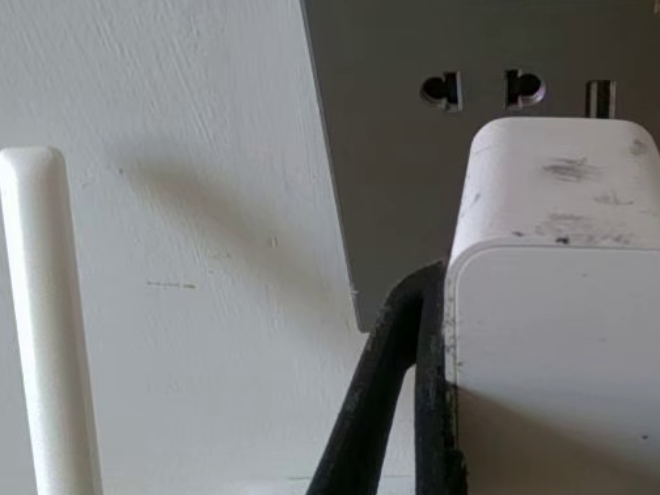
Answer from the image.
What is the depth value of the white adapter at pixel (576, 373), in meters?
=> 0.095 meters
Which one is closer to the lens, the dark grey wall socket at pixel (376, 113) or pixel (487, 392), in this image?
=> pixel (487, 392)
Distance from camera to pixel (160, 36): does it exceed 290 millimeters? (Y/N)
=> N
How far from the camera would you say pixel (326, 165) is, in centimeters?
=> 19.7 centimeters
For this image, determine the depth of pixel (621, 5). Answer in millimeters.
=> 156 millimeters
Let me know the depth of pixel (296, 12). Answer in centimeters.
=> 17.8 centimeters
